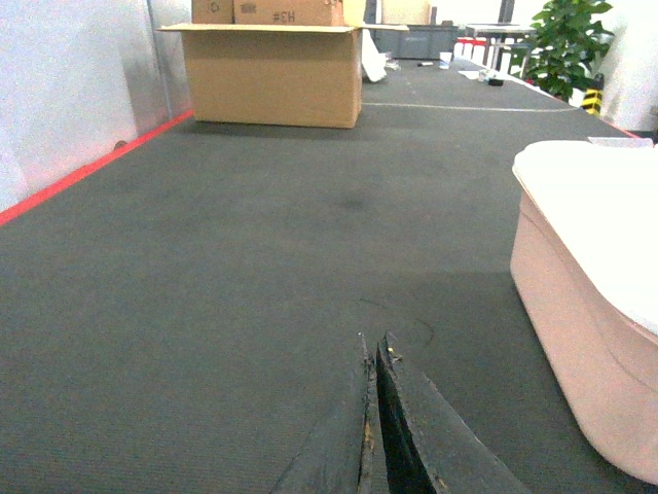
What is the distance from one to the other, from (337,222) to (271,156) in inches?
14.16

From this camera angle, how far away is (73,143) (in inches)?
33.33

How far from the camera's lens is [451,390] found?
0.36 m

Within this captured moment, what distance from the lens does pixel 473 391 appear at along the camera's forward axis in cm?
35.8

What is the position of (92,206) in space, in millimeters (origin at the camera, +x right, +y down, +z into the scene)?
(-411, -84, 691)

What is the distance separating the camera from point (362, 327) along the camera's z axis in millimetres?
430

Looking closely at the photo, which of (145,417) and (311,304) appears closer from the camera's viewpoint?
(145,417)

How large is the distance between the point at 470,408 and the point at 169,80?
125.7 cm

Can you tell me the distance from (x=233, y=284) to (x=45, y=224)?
0.36 meters

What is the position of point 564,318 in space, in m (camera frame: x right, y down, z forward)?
(0.188, 0.051, 0.340)

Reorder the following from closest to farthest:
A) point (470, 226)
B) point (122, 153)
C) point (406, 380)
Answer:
point (406, 380)
point (470, 226)
point (122, 153)

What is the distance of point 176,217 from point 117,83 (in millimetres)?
544

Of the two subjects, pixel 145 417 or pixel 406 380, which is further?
pixel 145 417

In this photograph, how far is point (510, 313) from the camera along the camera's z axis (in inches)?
17.67

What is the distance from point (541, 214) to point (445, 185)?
0.45 meters

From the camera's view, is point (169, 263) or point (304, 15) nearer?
point (169, 263)

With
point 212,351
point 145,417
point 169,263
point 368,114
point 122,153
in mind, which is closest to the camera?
point 145,417

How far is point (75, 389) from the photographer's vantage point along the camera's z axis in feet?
1.18

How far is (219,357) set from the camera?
1.292 feet

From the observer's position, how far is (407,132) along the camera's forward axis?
1129 mm

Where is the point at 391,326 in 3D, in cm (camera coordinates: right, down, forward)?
(5.6, 7.3, 43.2)

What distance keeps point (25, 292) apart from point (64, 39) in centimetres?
59.9

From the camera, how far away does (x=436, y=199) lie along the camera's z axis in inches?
28.95
